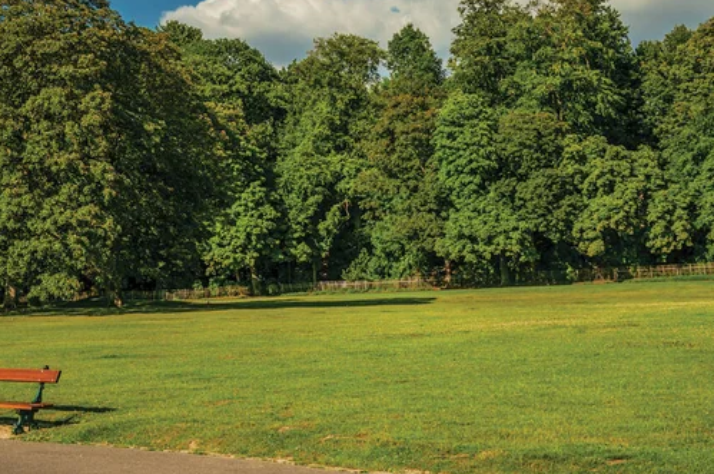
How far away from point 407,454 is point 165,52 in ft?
183

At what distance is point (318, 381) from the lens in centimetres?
2171

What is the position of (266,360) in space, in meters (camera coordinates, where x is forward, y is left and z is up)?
(27.42, 2.39, -3.27)

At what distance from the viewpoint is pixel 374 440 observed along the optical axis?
14118 millimetres

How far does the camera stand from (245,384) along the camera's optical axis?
21.7 meters

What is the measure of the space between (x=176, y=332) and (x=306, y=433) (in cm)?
2722

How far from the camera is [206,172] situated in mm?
63089

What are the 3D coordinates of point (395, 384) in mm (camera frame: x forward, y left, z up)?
(20757, -776, -2960)

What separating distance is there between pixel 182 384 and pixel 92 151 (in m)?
35.2

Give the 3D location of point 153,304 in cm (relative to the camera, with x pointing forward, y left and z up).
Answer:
(7870, 1551, -513)

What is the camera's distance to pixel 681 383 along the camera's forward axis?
1935 centimetres

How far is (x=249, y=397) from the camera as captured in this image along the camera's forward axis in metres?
19.5

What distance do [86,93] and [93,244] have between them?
8645 millimetres

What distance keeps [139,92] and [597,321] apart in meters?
33.2

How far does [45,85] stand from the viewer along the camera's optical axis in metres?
56.8

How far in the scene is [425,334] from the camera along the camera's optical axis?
35.4 metres

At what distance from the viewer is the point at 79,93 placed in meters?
55.2

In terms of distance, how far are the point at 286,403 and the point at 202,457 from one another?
15.5ft

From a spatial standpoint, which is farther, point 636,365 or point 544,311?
point 544,311

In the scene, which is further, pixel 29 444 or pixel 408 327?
pixel 408 327

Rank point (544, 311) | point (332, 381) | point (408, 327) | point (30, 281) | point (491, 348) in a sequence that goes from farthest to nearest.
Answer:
point (30, 281), point (544, 311), point (408, 327), point (491, 348), point (332, 381)

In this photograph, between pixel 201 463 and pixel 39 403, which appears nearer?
pixel 201 463

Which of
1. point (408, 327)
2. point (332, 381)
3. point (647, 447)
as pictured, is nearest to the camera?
point (647, 447)
